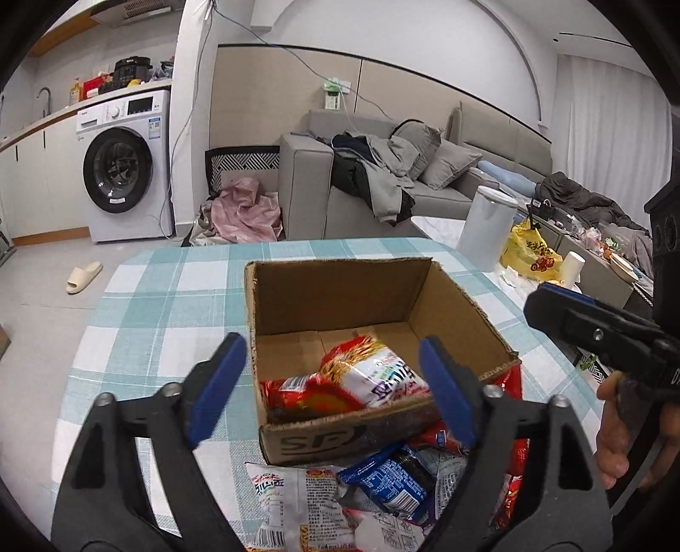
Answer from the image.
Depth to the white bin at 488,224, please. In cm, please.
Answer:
73.4 centimetres
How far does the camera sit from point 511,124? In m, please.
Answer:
2.408 metres
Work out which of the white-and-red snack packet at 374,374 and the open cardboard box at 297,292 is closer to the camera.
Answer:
the white-and-red snack packet
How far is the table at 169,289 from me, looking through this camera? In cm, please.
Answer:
39.2 centimetres
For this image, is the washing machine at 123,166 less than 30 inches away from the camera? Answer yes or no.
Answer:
no
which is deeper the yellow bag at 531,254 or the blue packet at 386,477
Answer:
the yellow bag
